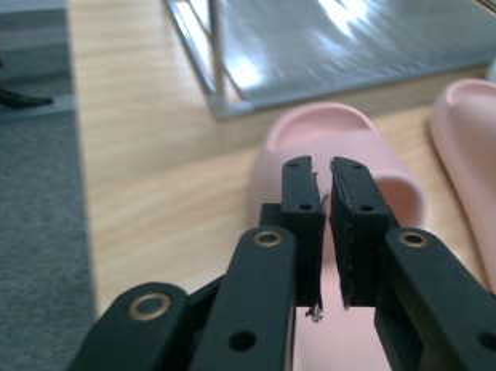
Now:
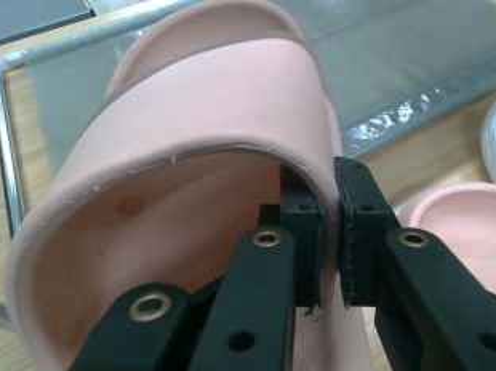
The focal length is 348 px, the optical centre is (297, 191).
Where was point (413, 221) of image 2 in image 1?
[450, 91]
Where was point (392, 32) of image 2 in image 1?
[433, 23]
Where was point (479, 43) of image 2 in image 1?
[488, 38]
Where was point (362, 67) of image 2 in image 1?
[413, 36]
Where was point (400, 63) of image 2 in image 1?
[437, 39]
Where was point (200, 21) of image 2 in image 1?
out of view
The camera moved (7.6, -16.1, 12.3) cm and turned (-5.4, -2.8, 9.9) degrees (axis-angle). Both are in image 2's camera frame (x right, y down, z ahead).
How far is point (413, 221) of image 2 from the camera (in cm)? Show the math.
Same point in image 1: (450, 91)
Lens distortion: small
Corrected for the turn = (450, 91) rotated by (5.4, 2.8, -9.9) degrees = (453, 24)
Disparity in y = 24 - 221 = -197 px
Pixels from centre = 24 - 191 = -167 px
Depth = (focal length * move down - pixels from centre * move ahead) / disparity = (348 * (-16.1) - (-167) * 12.3) / (-197) = (-5602.8 - (-2054.1)) / (-197) = -3548.7 / (-197) = 18.0 cm
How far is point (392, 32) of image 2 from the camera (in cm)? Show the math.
Same point in image 1: (433, 23)
Lens distortion: small
Corrected for the turn = (433, 23) rotated by (5.4, 2.8, -9.9) degrees = (425, -48)
Disparity in y = -48 - 32 = -80 px
Pixels from centre = -48 - 191 = -239 px
Depth = (focal length * move down - pixels from centre * move ahead) / disparity = (348 * (-16.1) - (-239) * 12.3) / (-80) = (-5602.8 - (-2939.7)) / (-80) = -2663.1 / (-80) = 33.3 cm
